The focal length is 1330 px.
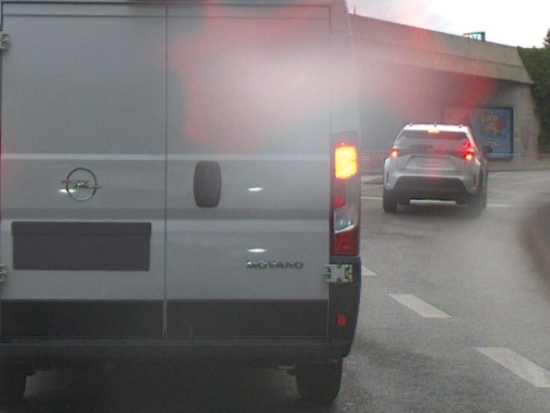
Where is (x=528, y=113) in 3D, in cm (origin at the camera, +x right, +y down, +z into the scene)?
(1384, -488, 7365)

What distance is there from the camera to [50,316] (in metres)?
6.62

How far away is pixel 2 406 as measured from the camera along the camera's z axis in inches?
259

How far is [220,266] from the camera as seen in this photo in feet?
22.2

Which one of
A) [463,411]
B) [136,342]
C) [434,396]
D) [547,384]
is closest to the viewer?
[136,342]

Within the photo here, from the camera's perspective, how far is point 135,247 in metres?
6.71

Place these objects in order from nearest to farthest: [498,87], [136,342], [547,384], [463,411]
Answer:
1. [136,342]
2. [463,411]
3. [547,384]
4. [498,87]

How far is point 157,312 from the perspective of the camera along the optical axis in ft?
21.8

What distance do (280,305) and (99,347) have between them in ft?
3.06

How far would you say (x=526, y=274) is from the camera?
14487 mm

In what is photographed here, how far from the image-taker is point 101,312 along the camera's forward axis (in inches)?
261

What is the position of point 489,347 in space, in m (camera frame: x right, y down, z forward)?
(1.52, 0.95, 9.67)

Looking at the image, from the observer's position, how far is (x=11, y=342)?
6581 millimetres

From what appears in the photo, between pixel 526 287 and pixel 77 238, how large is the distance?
7.56m

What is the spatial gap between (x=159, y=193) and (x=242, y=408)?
3.67 feet

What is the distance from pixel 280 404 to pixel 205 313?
77 centimetres

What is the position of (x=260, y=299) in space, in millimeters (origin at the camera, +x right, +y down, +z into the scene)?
(-73, 448, 6820)

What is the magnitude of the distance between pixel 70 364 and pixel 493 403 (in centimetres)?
245

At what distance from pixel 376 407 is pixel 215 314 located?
94cm

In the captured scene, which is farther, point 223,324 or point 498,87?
point 498,87

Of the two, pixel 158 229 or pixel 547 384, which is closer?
pixel 158 229

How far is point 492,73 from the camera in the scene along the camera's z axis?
69373 mm

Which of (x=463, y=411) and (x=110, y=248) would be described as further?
(x=463, y=411)
